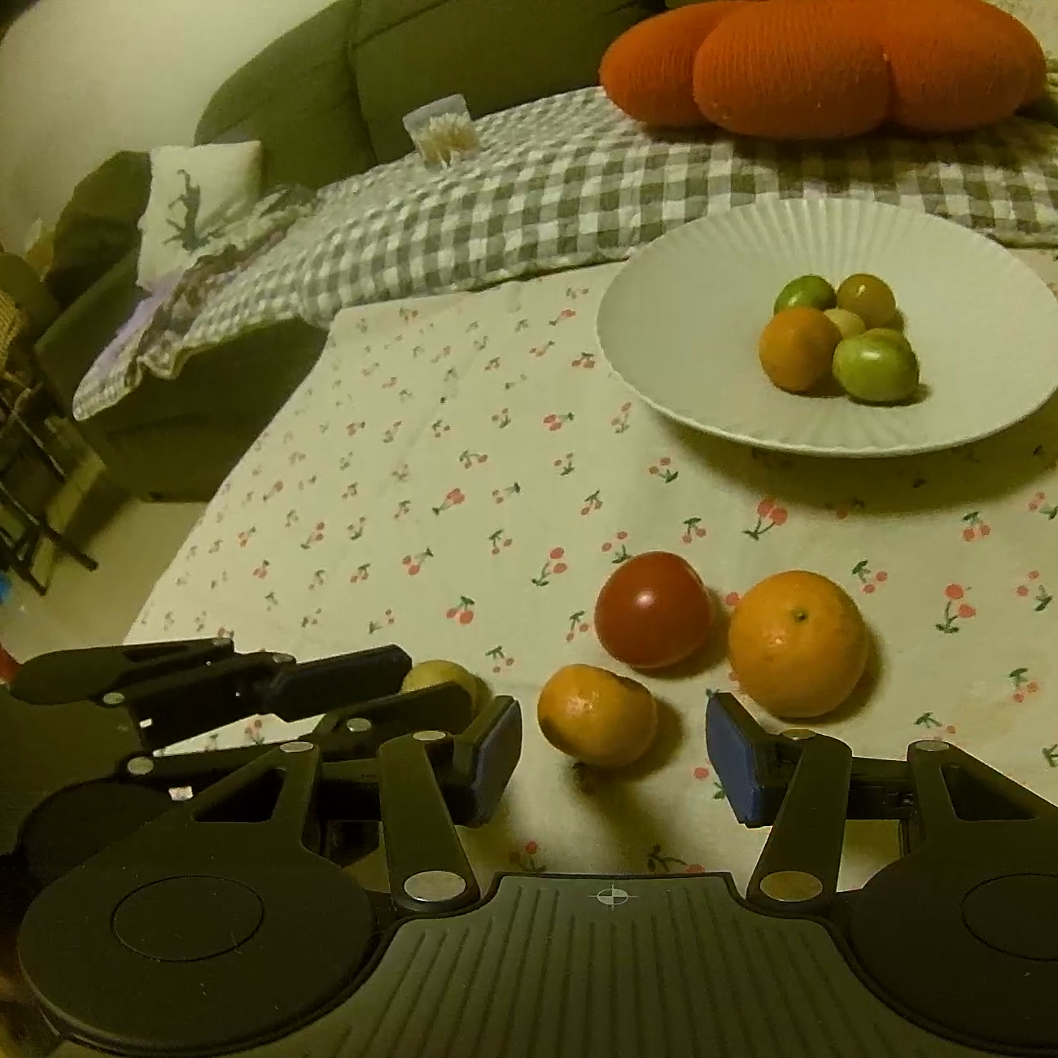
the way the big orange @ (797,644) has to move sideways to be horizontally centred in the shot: left.
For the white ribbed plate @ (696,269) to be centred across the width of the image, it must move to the left.
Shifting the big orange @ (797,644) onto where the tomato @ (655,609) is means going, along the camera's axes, 4 cm to the left, 1 cm up and 2 cm forward.
